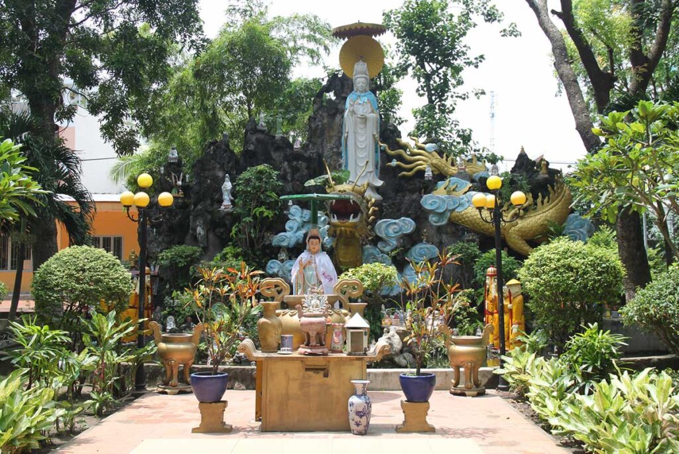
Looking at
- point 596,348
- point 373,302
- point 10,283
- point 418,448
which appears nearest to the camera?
point 418,448

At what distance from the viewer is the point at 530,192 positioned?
18.1 m

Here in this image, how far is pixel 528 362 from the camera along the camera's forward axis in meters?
9.34

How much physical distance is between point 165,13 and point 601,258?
1270cm

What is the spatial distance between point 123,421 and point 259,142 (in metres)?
12.1

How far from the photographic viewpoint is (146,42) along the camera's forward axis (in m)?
17.6

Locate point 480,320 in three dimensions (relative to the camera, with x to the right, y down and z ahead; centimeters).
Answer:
(318, 211, 1595)

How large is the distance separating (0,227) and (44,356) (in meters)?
5.42

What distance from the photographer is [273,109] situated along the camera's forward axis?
2536cm

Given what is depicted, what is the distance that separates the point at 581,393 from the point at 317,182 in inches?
370

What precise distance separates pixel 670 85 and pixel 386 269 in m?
5.98

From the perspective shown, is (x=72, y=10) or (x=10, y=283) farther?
(x=10, y=283)

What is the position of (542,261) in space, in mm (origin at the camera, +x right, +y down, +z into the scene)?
(2897, 498, 10125)

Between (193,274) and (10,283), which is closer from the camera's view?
(193,274)

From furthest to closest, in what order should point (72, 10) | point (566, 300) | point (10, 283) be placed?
point (10, 283), point (72, 10), point (566, 300)

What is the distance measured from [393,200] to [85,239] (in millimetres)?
8091

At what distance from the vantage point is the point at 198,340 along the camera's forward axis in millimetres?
10297

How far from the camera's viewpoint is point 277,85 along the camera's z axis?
24.5m

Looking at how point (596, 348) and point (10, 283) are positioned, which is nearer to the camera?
point (596, 348)

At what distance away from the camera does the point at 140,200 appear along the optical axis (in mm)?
10609

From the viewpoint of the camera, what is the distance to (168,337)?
32.9ft

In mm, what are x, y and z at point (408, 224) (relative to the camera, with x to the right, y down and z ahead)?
(1693, -57, 17469)

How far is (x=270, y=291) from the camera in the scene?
8.59 meters
